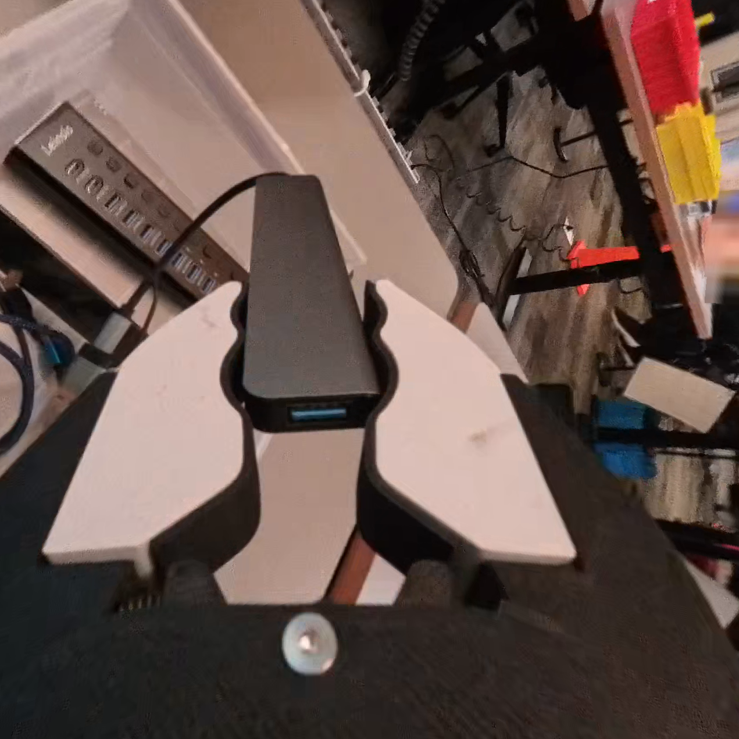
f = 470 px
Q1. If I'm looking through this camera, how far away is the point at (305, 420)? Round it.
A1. 10cm

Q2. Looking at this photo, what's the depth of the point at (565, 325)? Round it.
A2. 309cm

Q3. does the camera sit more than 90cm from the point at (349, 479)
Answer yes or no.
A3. no

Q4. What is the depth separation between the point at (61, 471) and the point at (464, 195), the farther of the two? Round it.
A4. 209cm

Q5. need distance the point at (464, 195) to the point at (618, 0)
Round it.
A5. 96cm

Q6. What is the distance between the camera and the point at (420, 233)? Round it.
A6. 58cm

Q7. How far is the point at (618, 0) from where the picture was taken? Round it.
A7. 124cm

